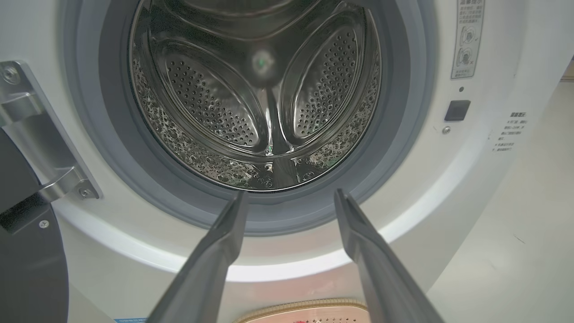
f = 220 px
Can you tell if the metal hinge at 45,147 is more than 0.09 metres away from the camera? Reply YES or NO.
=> YES
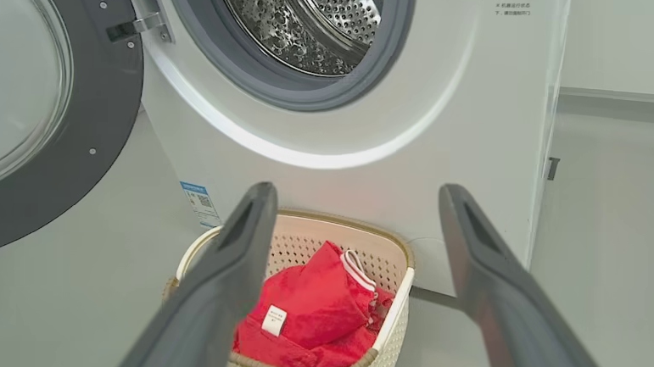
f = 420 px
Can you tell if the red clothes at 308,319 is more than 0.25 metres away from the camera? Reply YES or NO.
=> YES
